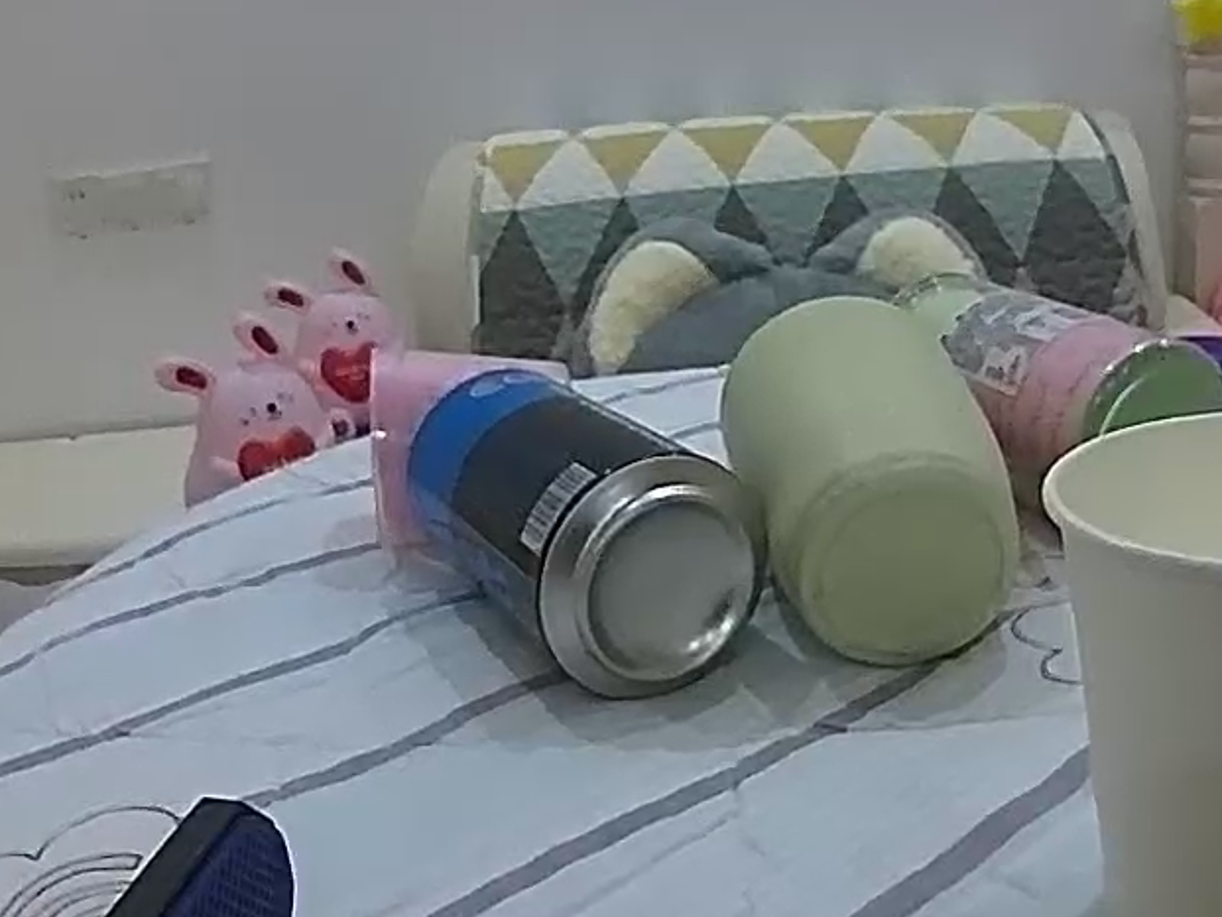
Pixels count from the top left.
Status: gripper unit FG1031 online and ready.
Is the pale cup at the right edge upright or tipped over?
It is upright.
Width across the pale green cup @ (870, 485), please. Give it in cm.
roughly 6.4 cm
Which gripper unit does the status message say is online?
The gripper unit online is FG1031.
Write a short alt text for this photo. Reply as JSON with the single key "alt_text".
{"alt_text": "Containers lying on a striped cloth, with pink rabbit-like figures and a patterned cushion in the background"}
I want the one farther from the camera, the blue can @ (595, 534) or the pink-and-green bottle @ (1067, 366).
The pink-and-green bottle is more distant.
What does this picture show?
Several drink containers lie on a striped white cloth beside a pale cup, with pink rabbit-like figures and a patterned cushion behind them.
